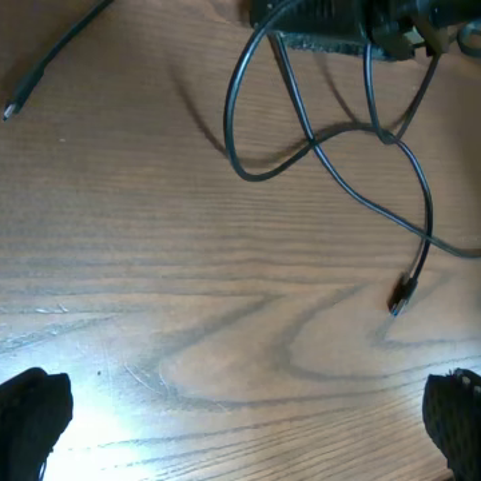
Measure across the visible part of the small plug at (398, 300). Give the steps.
True size ≈ 3.7 cm
Opposite edges: (391, 315), (410, 278)
Size in pixels = sqrt((410 - 391)^2 + (315 - 278)^2) = 42 px
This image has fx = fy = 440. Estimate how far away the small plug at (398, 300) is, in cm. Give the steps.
Distance = focal length * true size / size in pixels = 440 * 3.7 / 42 = 38.8 cm
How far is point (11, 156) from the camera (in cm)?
22.1
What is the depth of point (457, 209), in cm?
40.7
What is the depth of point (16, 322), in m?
0.22
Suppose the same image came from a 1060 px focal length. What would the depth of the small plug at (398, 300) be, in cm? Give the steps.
Distance = focal length * true size / size in pixels = 1060 * 3.7 / 42 = 93.4 cm
